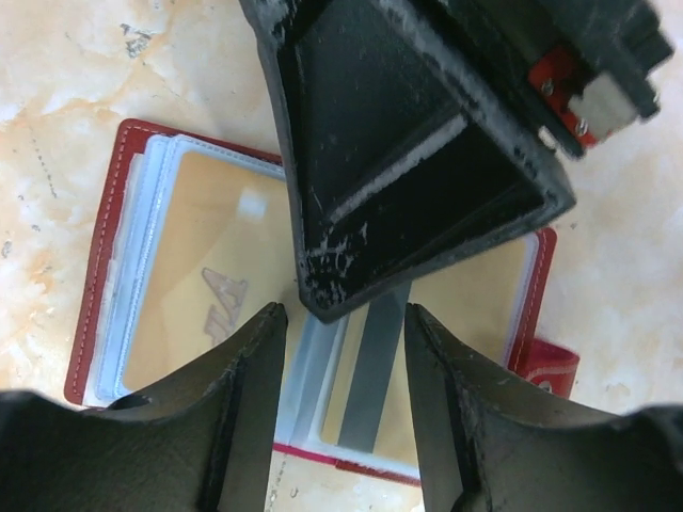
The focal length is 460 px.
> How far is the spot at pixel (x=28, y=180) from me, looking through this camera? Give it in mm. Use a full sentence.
The distance from the camera to the spot at pixel (x=28, y=180) is 164 millimetres.
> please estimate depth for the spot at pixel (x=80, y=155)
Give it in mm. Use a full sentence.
In camera coordinates, the spot at pixel (x=80, y=155) has a depth of 164 millimetres.
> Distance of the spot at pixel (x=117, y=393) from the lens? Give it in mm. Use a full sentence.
From the lens, the spot at pixel (x=117, y=393) is about 160 millimetres away.
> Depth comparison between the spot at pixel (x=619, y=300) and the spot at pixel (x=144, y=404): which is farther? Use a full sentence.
Between the spot at pixel (x=619, y=300) and the spot at pixel (x=144, y=404), the greater distance from the camera belongs to the spot at pixel (x=619, y=300).
